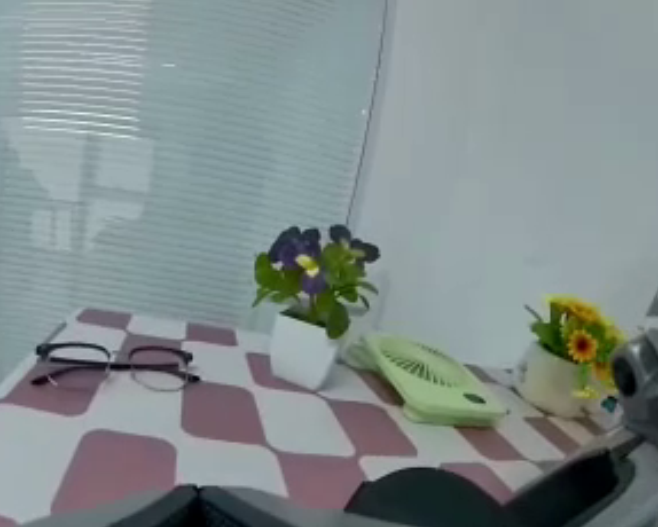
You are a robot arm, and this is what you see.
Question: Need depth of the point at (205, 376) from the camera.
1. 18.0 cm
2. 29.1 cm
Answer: 2

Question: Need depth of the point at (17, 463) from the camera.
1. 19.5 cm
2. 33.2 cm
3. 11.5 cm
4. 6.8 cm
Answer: 3

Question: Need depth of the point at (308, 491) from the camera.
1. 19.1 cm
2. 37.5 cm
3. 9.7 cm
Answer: 1

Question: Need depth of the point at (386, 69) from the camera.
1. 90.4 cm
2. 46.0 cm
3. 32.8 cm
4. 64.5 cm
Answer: 1

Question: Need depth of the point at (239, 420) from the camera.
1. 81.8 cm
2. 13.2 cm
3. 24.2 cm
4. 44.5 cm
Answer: 3

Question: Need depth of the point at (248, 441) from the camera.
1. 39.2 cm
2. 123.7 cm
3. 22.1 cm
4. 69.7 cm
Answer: 3

